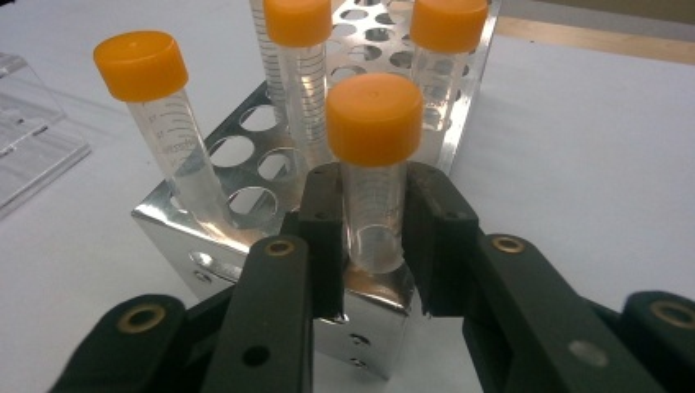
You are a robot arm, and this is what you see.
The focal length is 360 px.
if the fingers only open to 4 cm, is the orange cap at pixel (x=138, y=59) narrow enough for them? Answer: yes
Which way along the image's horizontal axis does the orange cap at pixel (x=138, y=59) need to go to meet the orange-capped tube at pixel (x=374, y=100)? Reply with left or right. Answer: right
